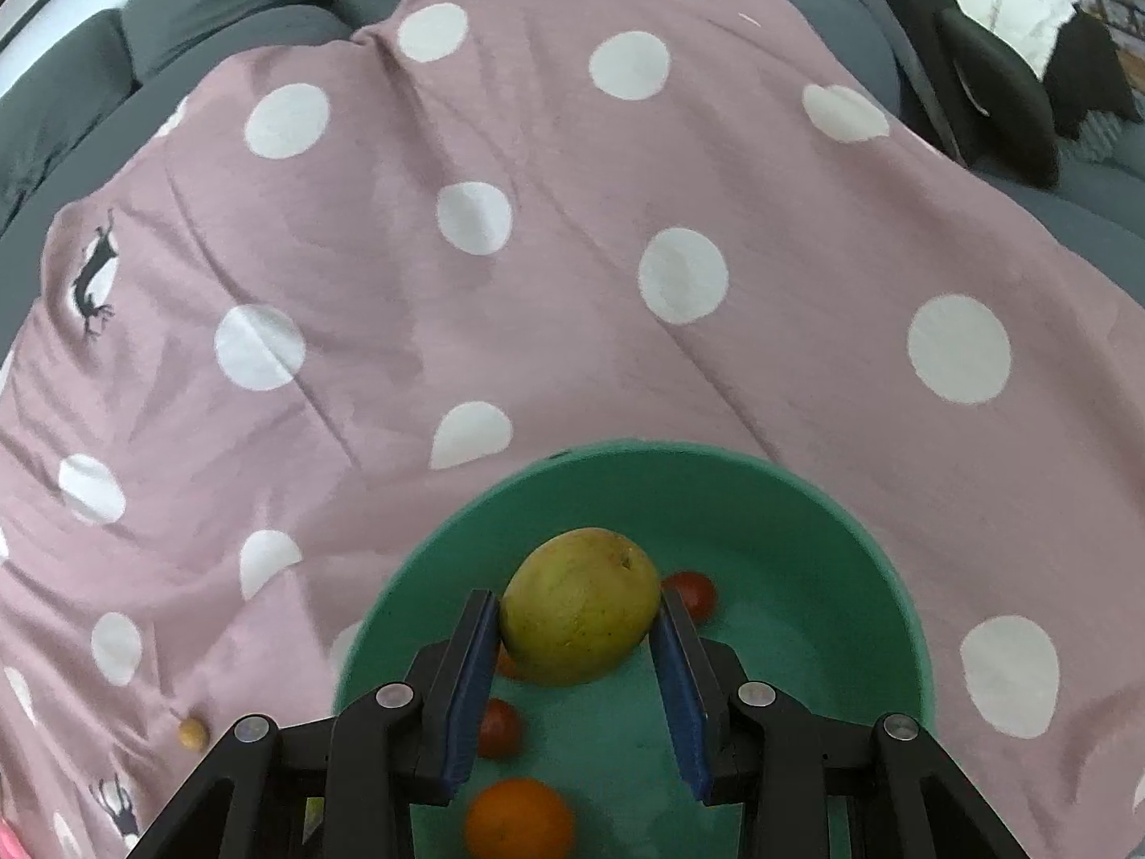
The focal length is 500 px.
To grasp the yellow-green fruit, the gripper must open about 3.9 centimeters.
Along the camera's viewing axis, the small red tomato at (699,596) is 20.5 centimeters out.
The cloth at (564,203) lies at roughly 33.6 centimeters from the camera.
